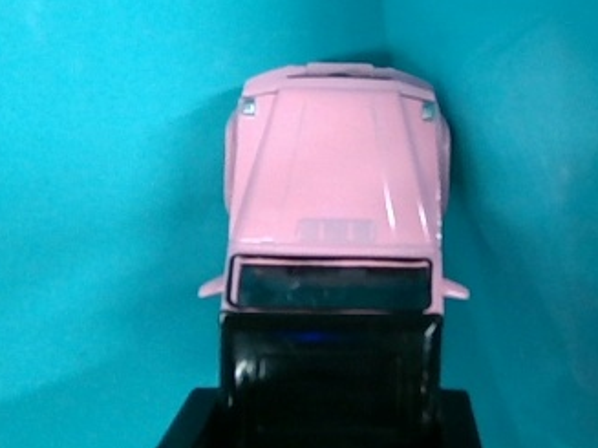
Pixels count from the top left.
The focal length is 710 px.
(1) Depth-wise, the spot at pixel (501, 10) or the pink jeep toy at pixel (333, 189): which comes first?
Solution: the spot at pixel (501, 10)
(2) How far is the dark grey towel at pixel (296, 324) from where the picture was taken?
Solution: This image doesn't seem to have a dark grey towel in it.
